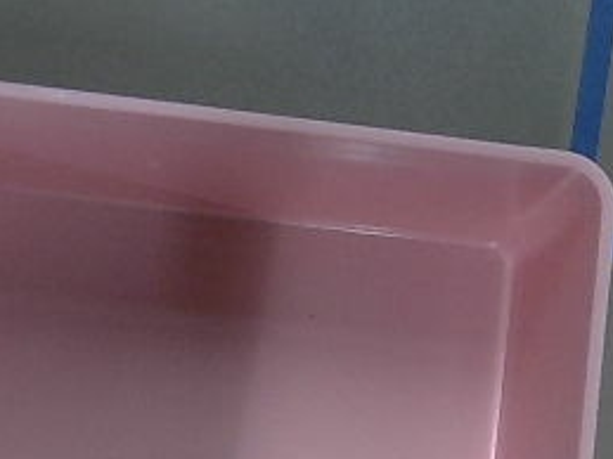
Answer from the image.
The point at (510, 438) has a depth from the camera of 0.360 m.
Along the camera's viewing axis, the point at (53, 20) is 0.405 m out.
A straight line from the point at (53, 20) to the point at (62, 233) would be 0.076 m long.
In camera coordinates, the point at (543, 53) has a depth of 0.398 m.
